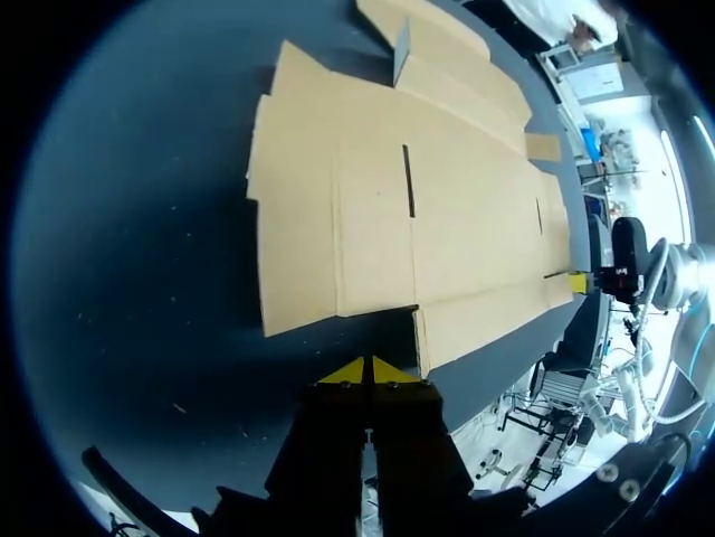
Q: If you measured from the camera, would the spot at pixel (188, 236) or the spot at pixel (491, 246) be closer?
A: The spot at pixel (188, 236) is in front.
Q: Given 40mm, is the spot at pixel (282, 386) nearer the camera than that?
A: No.
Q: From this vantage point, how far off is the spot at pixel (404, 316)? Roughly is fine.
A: The camera is 123mm from the spot at pixel (404, 316).
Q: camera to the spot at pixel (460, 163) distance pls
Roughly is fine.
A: Somewhere near 145mm.
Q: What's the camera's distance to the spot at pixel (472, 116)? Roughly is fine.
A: The camera is 155mm from the spot at pixel (472, 116).
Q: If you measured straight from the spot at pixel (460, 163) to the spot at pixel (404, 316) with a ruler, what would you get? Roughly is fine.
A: My estimate is 113mm.
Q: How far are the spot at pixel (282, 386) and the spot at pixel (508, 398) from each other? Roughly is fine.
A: That's roughly 1923mm.
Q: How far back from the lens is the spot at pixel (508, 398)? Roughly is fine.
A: About 1386mm from the camera.
